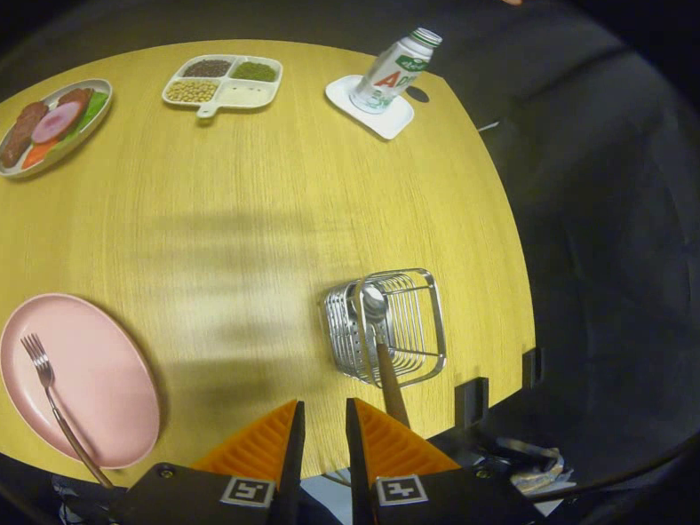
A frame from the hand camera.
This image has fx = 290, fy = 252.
> At which pixel can you see a pink plate, and how far away, in m? Not visible? Then just say "absent".
x=95, y=386, 0.17 m
> So how far away from us is the divided dish at pixel x=224, y=83 in this picture? Use m. Round it. Not visible? Then just say "absent".
about 0.31 m
> Is the spot at pixel x=185, y=277 farther from the camera than the spoon at pixel x=373, y=305, or is it the other way around? Not visible? Then just say "absent".
the spoon at pixel x=373, y=305
> How far back from the lens is the spot at pixel x=302, y=322? Use m. Round it.
about 0.29 m
